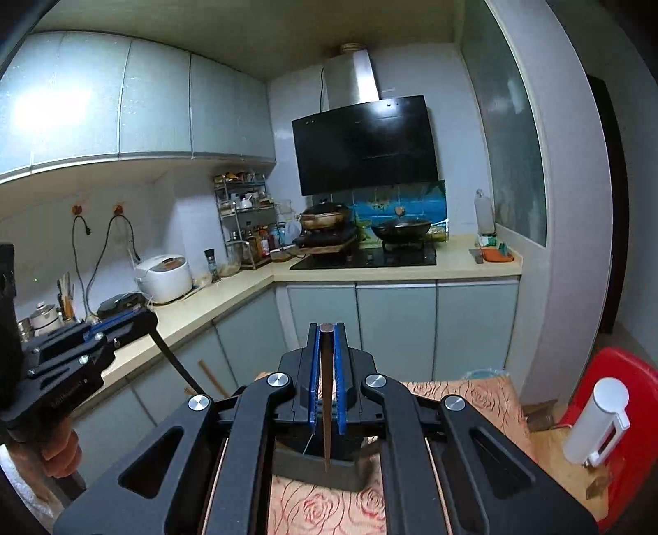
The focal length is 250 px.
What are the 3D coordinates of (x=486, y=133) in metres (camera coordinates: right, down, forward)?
(0.922, -0.785, 1.088)

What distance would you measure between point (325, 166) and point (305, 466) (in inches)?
58.70

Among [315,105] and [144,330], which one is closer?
[144,330]

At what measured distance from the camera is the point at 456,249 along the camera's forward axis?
4.086 feet

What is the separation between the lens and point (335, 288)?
118.2cm

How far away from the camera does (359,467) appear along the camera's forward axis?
0.270 metres

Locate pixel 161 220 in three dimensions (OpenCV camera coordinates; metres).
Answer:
(-0.949, -0.286, 1.215)

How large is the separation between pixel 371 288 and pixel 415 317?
24.2 cm

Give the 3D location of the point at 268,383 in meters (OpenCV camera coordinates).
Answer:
(-0.019, 0.038, 0.077)

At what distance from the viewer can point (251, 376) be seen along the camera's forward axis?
1.103 metres

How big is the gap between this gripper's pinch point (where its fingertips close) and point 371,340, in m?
1.132

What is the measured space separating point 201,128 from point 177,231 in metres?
0.570

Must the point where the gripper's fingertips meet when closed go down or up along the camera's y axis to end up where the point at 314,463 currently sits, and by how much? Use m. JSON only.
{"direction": "down", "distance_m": 0.231}

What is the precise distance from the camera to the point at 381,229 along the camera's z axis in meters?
1.192

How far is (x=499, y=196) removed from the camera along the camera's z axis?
110.7 cm

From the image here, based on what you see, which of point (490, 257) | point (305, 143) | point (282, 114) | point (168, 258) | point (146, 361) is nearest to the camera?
point (146, 361)

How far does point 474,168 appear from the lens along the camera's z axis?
48.81 inches

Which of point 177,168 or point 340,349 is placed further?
point 177,168

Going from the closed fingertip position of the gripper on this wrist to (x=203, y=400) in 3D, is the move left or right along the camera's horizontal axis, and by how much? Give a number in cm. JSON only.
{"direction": "left", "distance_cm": 3.8}

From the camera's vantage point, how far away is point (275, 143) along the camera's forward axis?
1.655 metres

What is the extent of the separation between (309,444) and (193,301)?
93.2cm

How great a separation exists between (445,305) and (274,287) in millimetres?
851

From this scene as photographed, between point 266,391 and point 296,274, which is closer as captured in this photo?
point 266,391

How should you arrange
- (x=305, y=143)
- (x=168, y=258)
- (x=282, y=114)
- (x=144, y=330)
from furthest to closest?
(x=282, y=114) > (x=305, y=143) > (x=168, y=258) > (x=144, y=330)

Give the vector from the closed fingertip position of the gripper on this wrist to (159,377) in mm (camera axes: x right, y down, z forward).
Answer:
(-558, 323, 524)

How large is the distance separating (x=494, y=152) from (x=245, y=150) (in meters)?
1.455

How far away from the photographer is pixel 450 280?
38.35 inches
